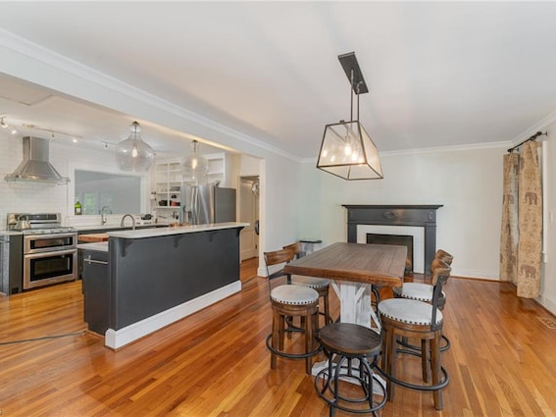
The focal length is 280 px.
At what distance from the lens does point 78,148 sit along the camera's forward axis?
5.31 m

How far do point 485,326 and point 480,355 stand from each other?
2.57 ft

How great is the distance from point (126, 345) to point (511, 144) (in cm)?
631

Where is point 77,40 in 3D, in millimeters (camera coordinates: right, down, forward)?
(-1389, -1164, 1906)

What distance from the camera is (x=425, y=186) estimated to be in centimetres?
547

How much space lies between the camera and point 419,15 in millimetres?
1643

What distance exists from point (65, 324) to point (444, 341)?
393cm

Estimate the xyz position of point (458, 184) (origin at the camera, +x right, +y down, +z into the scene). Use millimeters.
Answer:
(3348, -437, 5216)

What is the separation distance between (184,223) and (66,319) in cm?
296

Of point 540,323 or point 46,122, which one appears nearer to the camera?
point 540,323

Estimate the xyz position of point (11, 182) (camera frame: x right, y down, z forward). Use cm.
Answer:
(-438, -42, 449)

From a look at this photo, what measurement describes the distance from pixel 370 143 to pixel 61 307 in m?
4.19

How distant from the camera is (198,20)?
1.68 meters

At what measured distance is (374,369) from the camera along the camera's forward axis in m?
2.14

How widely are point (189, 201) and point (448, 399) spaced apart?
512cm

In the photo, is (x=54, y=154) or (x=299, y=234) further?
(x=299, y=234)

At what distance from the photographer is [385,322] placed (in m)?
1.97

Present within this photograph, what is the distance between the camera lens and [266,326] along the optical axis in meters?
3.01

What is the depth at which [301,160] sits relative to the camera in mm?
6451

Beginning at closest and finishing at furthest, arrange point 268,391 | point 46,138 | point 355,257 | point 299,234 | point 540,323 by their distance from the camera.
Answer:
point 268,391 → point 355,257 → point 540,323 → point 46,138 → point 299,234

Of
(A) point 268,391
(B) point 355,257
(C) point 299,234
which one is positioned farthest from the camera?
(C) point 299,234

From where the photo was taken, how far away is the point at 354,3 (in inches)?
60.9

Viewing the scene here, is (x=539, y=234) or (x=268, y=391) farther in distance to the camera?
(x=539, y=234)
